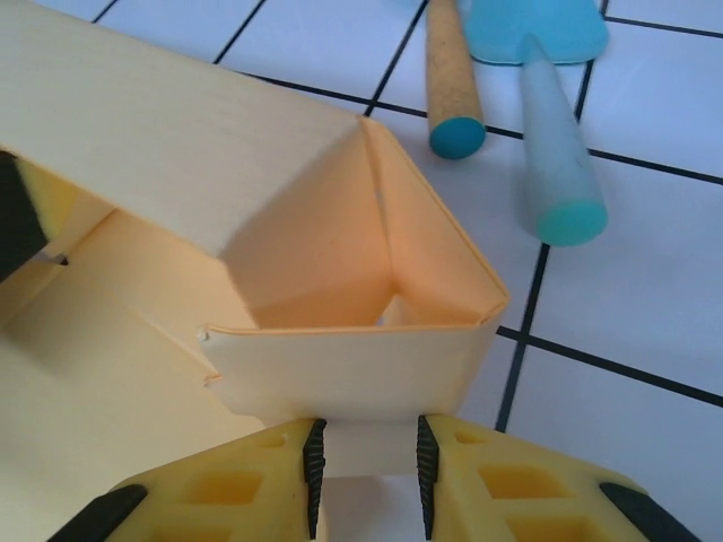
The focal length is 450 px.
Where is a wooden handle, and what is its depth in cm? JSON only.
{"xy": [453, 96], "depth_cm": 19.7}
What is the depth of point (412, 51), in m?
0.248
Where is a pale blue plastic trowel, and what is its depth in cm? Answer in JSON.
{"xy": [533, 34], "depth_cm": 23.4}
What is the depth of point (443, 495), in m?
0.070
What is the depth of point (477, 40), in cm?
23.7
